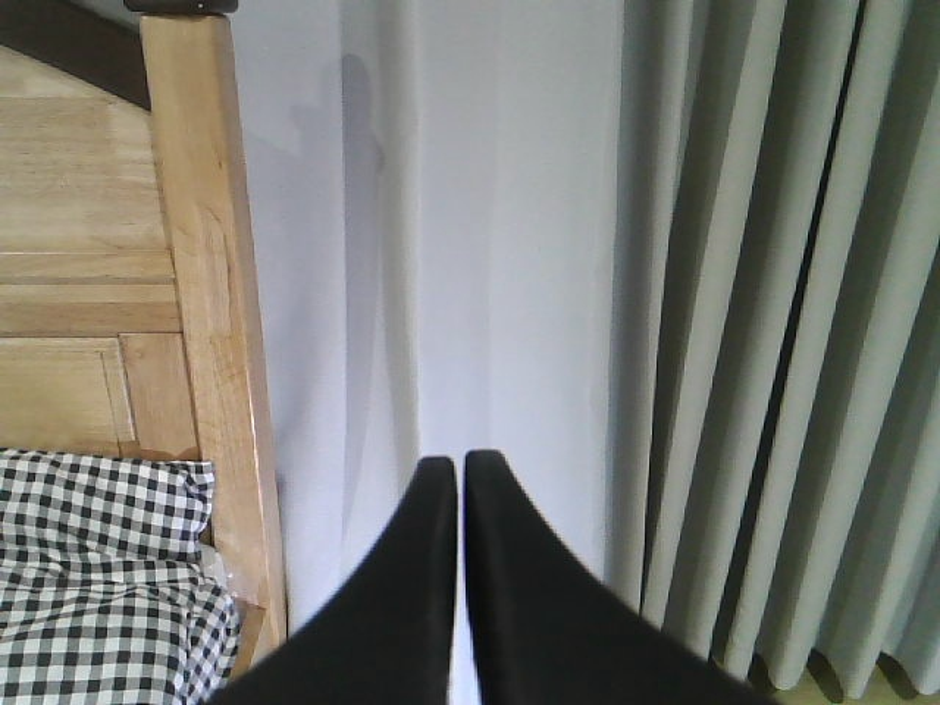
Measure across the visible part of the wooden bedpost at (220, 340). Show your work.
True size ≈ 7.3 cm
Opposite edges: (184, 344), (260, 336)
Size in the image = √((260 − 184)² + (344 − 336)²) = 76 px
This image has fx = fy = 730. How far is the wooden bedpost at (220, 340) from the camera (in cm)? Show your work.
Distance = focal length × true size / size in the image = 730 × 7.3 / 76 = 70.1 cm
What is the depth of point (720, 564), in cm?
107.8
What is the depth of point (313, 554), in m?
0.891
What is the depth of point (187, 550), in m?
0.748
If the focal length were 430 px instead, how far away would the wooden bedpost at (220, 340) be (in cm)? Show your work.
Distance = focal length × true size / size in the image = 430 × 7.3 / 76 = 41.3 cm
